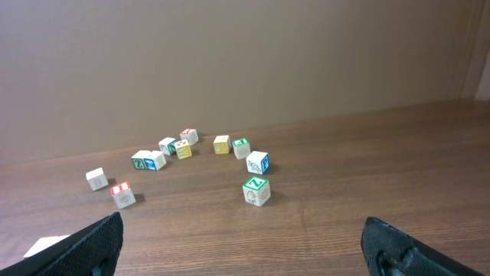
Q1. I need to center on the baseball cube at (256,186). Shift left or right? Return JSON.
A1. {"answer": "right"}

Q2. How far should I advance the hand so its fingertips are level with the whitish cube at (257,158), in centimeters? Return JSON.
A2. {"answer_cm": 31.6}

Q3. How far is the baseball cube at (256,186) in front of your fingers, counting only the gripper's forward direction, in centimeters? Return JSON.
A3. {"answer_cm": 23.4}

